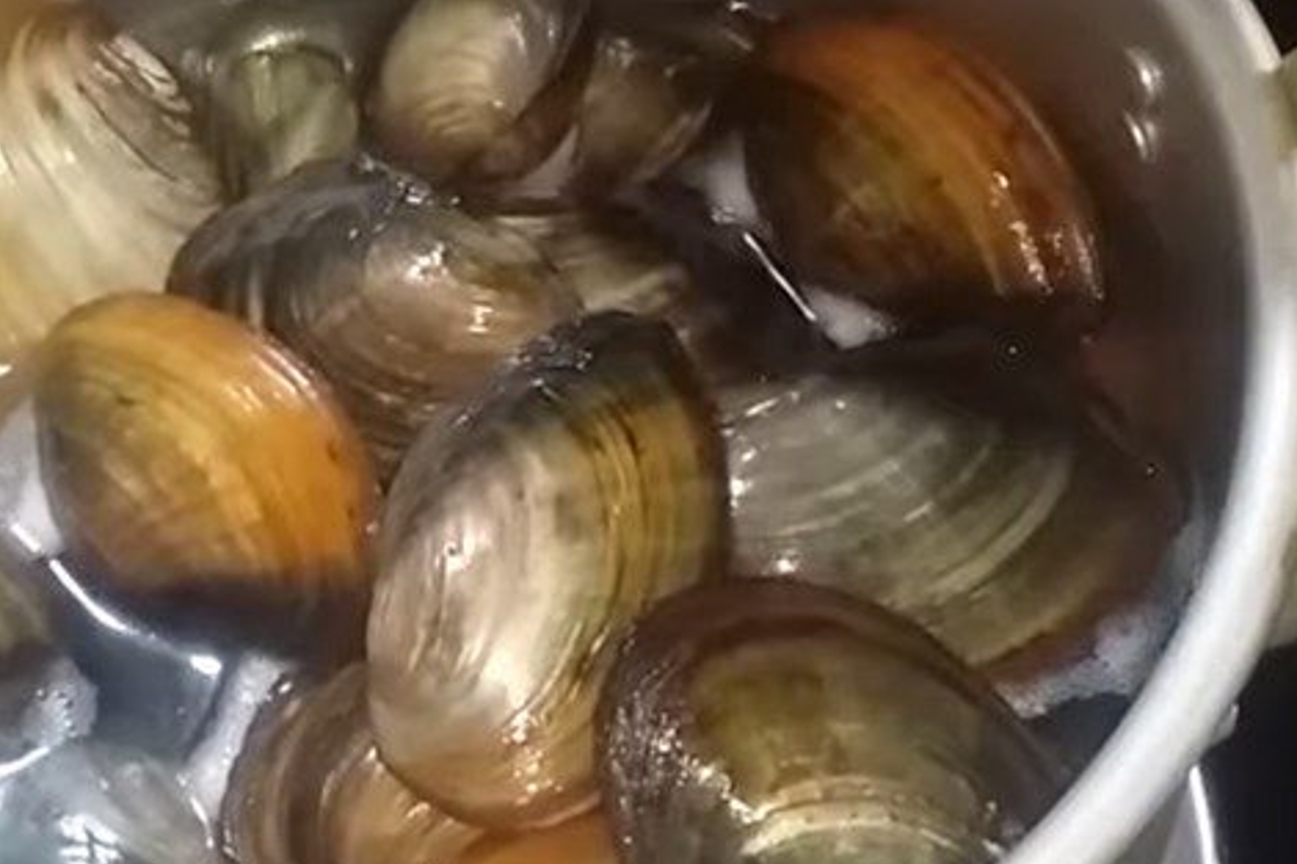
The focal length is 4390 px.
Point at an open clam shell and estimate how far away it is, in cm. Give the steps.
Pixel: (533, 564)
Endpoints: (434, 796), (644, 321)
Span in pixels = sqrt((644 - 434)^2 + (796 - 321)^2) = 519 px
True span ≈ 7.2 cm
Distance from the camera = focal length * true span / span in pixels = 4390 * 7.2 / 519 = 60.9 cm
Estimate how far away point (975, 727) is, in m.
0.588
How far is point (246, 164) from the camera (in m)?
0.687
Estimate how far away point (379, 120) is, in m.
0.686
